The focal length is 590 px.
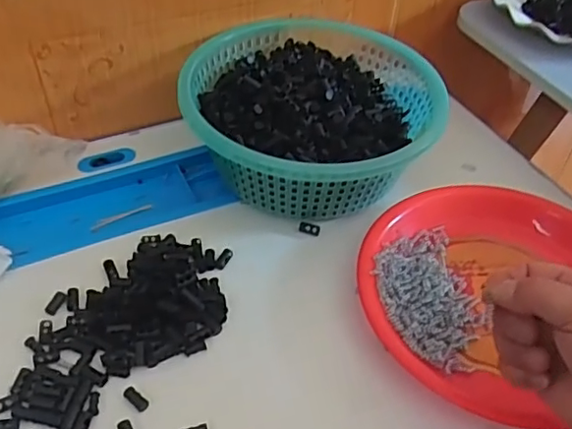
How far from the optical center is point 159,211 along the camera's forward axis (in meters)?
0.578

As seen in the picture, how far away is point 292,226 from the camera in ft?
1.791

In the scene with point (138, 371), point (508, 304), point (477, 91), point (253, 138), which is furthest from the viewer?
point (477, 91)

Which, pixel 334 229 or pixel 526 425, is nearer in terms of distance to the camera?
pixel 526 425

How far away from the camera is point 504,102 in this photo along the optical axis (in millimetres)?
1005

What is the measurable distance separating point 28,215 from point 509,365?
0.445m

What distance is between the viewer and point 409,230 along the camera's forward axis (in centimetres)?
53.1

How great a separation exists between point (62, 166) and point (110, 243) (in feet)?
0.380

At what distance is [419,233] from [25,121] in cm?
40.3

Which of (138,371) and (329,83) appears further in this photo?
(329,83)

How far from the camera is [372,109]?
0.593 metres

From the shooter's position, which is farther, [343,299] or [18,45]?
[18,45]

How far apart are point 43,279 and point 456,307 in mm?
339

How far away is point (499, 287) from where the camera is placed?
0.357 m

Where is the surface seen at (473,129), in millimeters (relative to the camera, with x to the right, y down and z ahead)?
(211, -96, 665)

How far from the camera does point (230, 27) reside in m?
0.629

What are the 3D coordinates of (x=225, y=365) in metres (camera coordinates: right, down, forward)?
(-0.045, 0.112, 0.437)

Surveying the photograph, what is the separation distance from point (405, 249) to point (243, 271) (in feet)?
0.467

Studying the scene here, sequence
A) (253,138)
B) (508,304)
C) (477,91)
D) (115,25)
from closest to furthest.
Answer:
(508,304) → (253,138) → (115,25) → (477,91)

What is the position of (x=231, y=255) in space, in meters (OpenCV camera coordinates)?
(-0.048, 0.036, 0.513)

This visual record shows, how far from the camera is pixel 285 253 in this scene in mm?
519

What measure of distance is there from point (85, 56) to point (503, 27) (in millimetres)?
483

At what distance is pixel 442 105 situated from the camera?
549 mm
